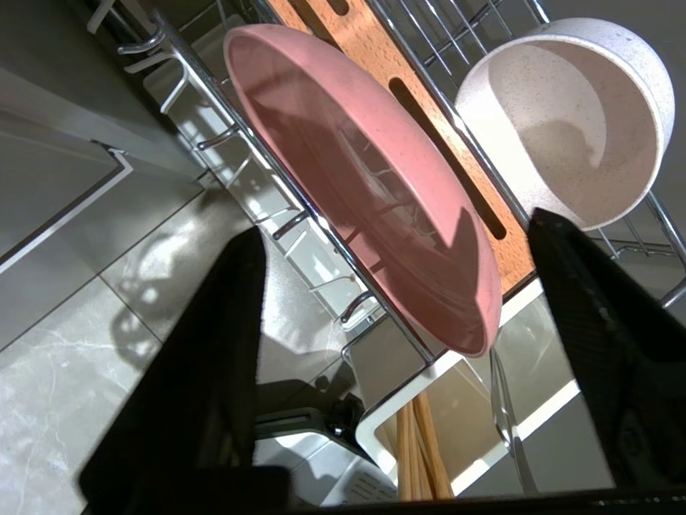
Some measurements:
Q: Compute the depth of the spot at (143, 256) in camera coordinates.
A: 84.3 centimetres
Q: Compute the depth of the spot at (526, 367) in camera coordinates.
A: 31.6 centimetres
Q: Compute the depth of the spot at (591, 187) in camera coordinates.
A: 29.0 centimetres
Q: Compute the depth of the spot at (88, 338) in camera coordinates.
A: 84.3 centimetres
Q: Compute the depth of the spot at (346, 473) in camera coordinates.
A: 59.7 centimetres
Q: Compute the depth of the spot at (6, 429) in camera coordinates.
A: 85.6 centimetres
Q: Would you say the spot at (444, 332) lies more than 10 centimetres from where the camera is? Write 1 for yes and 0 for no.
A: 1
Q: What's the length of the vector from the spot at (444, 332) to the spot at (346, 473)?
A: 41.2 centimetres
